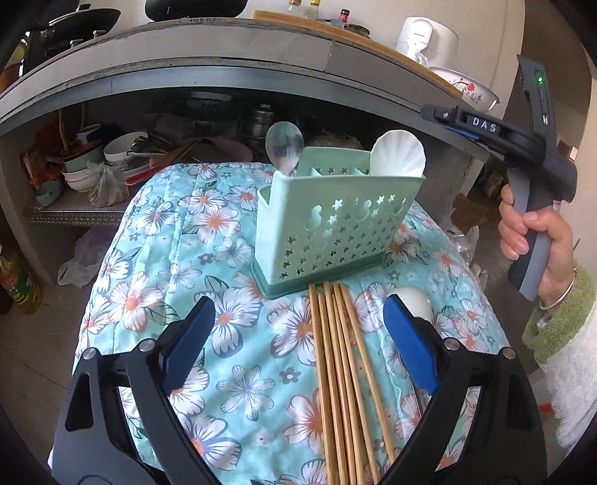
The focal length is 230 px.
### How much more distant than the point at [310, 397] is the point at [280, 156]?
0.051 m

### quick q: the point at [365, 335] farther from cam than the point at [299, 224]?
yes

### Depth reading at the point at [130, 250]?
0.231 m

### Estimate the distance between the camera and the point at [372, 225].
0.254 m

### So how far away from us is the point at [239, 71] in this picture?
0.289 m

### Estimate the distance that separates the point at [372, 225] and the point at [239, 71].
0.314 m

